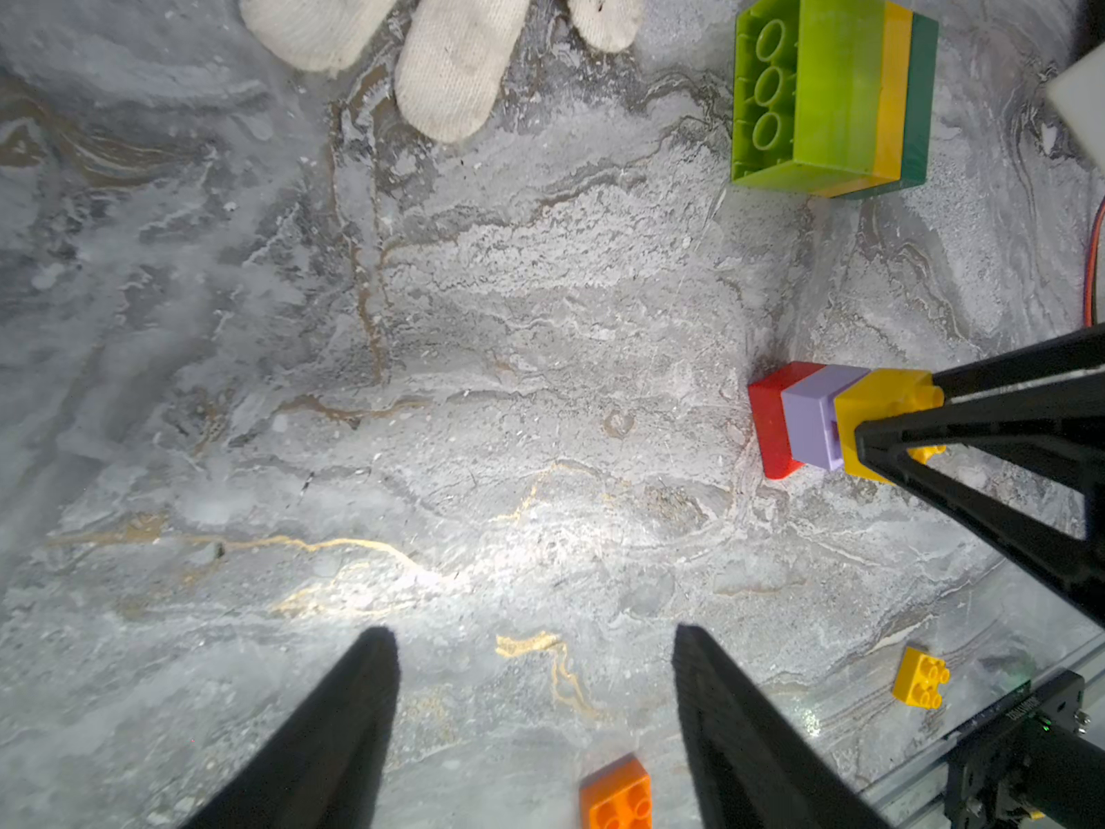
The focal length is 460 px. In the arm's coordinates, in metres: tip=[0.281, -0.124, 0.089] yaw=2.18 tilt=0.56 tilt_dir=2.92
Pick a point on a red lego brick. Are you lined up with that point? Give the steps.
Red lego brick: pixel (766, 392)
Spot straight below the gripper: (446, 522)
Error right in the image ≈ 0.148 m
Error up in the image ≈ 0.038 m
Image right, in the arm's axes = (cos(yaw), sin(yaw)) = (cos(2.18), sin(2.18)) = (-0.572, 0.820)
Image up, in the arm's axes = (-sin(yaw), cos(yaw)) = (-0.820, -0.572)
Move = error right × image right + error up × image up = 0.148 × (-0.572, 0.820) + 0.038 × (-0.820, -0.572) = (-0.116, 0.100) m
Target = tip + move = (0.281, -0.124) + (-0.116, 0.100) = (0.165, -0.024) m
Distance to move = √((-0.116)² + 0.100²) = 0.153 m
Lined up (within 0.02 m)? 0.153 ≥ 0.02, so no
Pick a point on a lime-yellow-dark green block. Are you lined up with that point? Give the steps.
Lime-yellow-dark green block: pixel (808, 44)
Spot straight below the gripper: (446, 522)
Error right in the image ≈ 0.136 m
Error up in the image ≈ 0.165 m
Image right, in the arm's axes = (cos(yaw), sin(yaw)) = (cos(2.18), sin(2.18)) = (-0.572, 0.820)
Image up, in the arm's axes = (-sin(yaw), cos(yaw)) = (-0.820, -0.572)
Move = error right × image right + error up × image up = 0.136 × (-0.572, 0.820) + 0.165 × (-0.820, -0.572) = (-0.213, 0.017) m
Target = tip + move = (0.281, -0.124) + (-0.213, 0.017) = (0.068, -0.107) m
Distance to move = √((-0.213)² + 0.017²) = 0.214 m
Lined up (within 0.02 m)? 0.214 ≥ 0.02, so no
